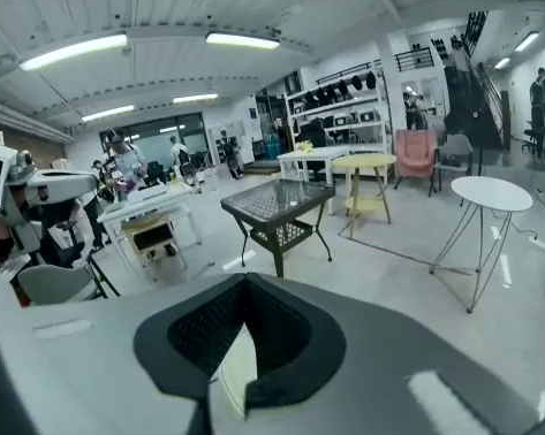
distance camera to the point at x=146, y=93 - 2.58 metres
farther target (the point at x=236, y=204, the point at x=363, y=124) - The point at x=363, y=124
more distant of the point at x=395, y=83 / the point at x=380, y=235 - The point at x=395, y=83
the point at x=402, y=214 depth - 1.82 metres
the point at x=173, y=256 range from camera - 1.82 metres
the point at x=146, y=93 / the point at x=380, y=235 distance - 4.79 metres
